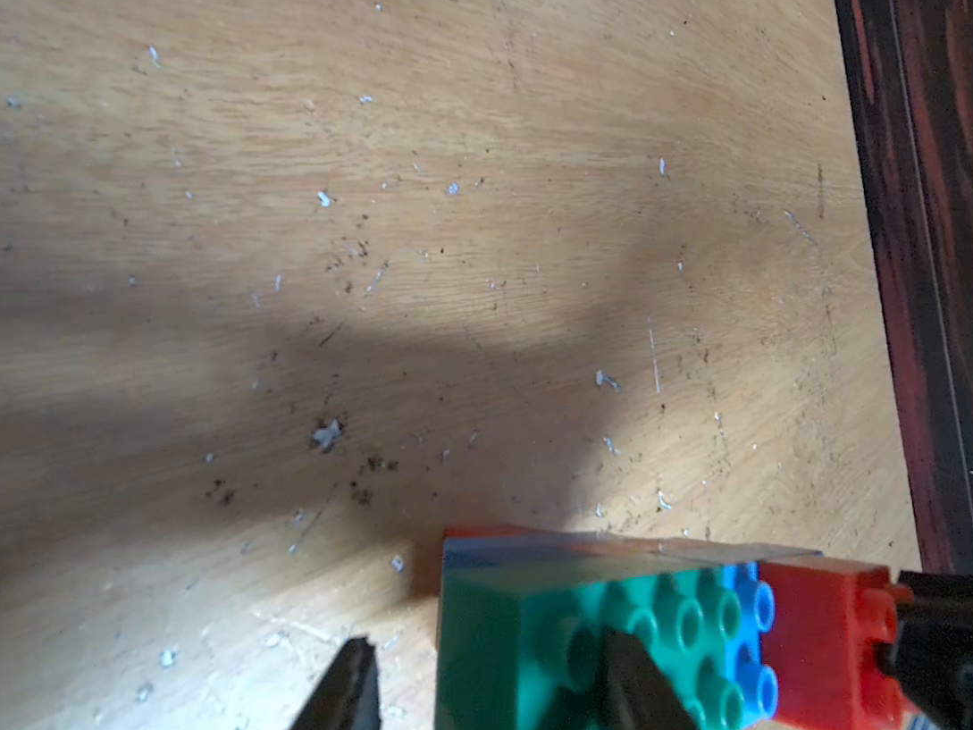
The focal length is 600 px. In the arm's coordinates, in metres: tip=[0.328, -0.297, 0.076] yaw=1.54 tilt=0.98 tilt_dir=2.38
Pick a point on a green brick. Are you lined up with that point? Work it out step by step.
Green brick: pixel (509, 673)
Going straight down, the gripper lands at: (477, 663)
Gap right in the picture ≈ -0.006 m, ignoring height (the point only appears right of the landing spot because of the viewpoint)
Gap up in the picture ≈ 0.003 m
Picture right, in the arm's axes = (cos(yaw), sin(yaw)) = (cos(1.54), sin(1.54)) = (0.031, 1.000)
Picture up, in the arm's axes = (-sin(yaw), cos(yaw)) = (-1.000, 0.031)
Move = gap right × picture right + gap up × picture up = -0.006 × (0.031, 1.000) + 0.003 × (-1.000, 0.031) = (-0.003, -0.006) m
New position = tip + move = (0.328, -0.297) + (-0.003, -0.006) = (0.325, -0.303) m
Length of the move = √((-0.003)² + (-0.006)²) = 0.007 m
Lined up (within 0.02 m)? 0.007 < 0.02, so yes
